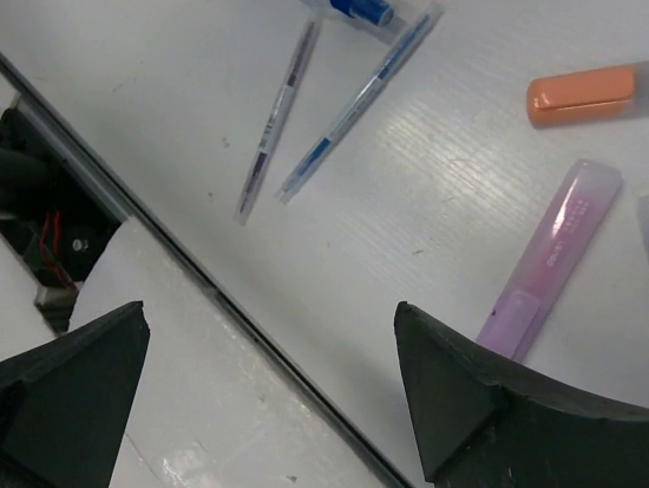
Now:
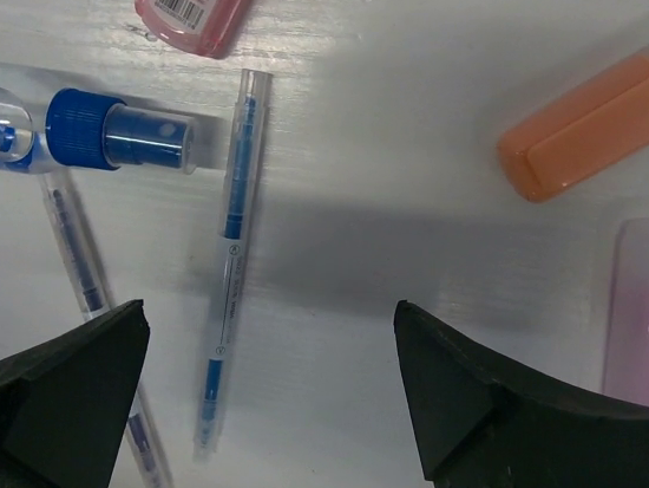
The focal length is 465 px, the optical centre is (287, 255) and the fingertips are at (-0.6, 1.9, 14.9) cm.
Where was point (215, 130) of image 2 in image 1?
[401, 27]
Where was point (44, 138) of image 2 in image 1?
out of view
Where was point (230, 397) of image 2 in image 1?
[318, 170]
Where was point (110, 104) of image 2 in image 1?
out of view
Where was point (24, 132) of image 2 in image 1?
out of view
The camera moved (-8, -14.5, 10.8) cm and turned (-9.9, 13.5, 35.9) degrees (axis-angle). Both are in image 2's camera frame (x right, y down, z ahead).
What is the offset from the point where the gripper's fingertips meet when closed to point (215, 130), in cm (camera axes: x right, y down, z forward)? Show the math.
In image 1: (401, 27)
Lens distortion: small
With the camera's turn undone = (401, 27) rotated by (9.9, -13.5, -35.9) degrees = (103, -73)
Parallax in y = -73 − 130 = -203 px
Pixels from centre = -73 − 255 = -328 px
Depth = (focal length × move down − pixels from centre × move ahead) ÷ parallax = (465 × (-14.5) − (-328) × 10.8) ÷ (-203) = (-6742.5 − (-3542.4)) ÷ (-203) = -3200.1 ÷ (-203) = 15.8 cm
Right of the camera = (x − centre x) × depth ÷ focal length = (215 − 287) × 15.8 ÷ 465 = -2.4 cm
Down from the camera = (y − centre y) × depth ÷ focal length = (130 − 255) × 15.8 ÷ 465 = -4.2 cm
Offset = (right, down, depth) − fingertips = (-2.4, -4.2, 15.8) − (-0.6, 1.9, 14.9) = (-1.8, -6.1, 0.9) cm
Between the fingers? no
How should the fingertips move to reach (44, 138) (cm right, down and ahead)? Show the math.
In image 1: out of view, so can't triangulate
Depth ≈ 13.4 cm
Right of the camera = (x − centre x) × depth ÷ focal length = (44 − 287) × 13.4 ÷ 465 = -7.0 cm
Down from the camera = (y − centre y) × depth ÷ focal length = (138 − 255) × 13.4 ÷ 465 = -3.4 cm
Offset = (right, down, depth) − fingertips = (-7.0, -3.4, 13.4) − (-0.6, 1.9, 14.9) = (-6.4, -5.3, -1.5) cm
Between the fingers? no
